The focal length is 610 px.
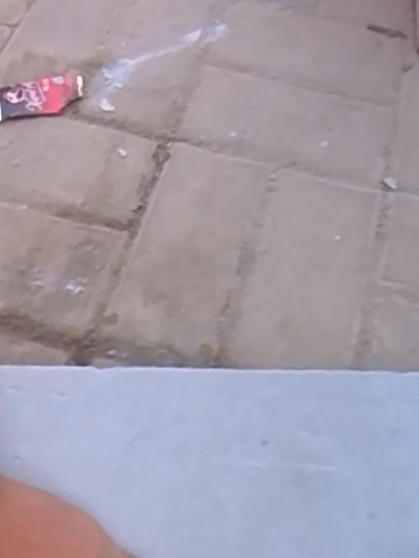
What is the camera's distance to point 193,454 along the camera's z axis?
39.6cm

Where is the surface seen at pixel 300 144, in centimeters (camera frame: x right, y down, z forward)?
(8.8, -12.9, 57.3)

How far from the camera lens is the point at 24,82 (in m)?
0.584

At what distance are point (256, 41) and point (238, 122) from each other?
0.112 m

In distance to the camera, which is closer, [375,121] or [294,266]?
[294,266]

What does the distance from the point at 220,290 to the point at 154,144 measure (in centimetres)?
16.1

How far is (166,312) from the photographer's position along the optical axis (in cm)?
50.9

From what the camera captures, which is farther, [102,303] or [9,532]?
[102,303]

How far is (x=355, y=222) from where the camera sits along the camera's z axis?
539mm

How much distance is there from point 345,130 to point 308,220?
111 mm

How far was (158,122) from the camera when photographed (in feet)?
1.928

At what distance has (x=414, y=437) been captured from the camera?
1.306 ft

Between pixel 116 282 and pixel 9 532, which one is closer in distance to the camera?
pixel 9 532

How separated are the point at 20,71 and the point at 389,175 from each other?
1.267 feet

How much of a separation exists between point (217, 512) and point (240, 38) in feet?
1.506

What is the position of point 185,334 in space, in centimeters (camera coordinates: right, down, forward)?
(-1.9, 4.0, 50.1)

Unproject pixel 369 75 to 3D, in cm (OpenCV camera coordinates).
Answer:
(16.5, -21.0, 60.3)

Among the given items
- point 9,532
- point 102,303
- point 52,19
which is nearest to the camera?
point 9,532

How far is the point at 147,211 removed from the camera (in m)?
0.547

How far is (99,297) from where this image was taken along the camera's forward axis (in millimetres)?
513

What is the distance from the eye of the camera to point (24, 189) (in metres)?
0.551

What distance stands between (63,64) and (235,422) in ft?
1.341

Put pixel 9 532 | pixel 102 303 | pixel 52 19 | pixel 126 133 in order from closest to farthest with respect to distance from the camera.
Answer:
1. pixel 9 532
2. pixel 102 303
3. pixel 126 133
4. pixel 52 19
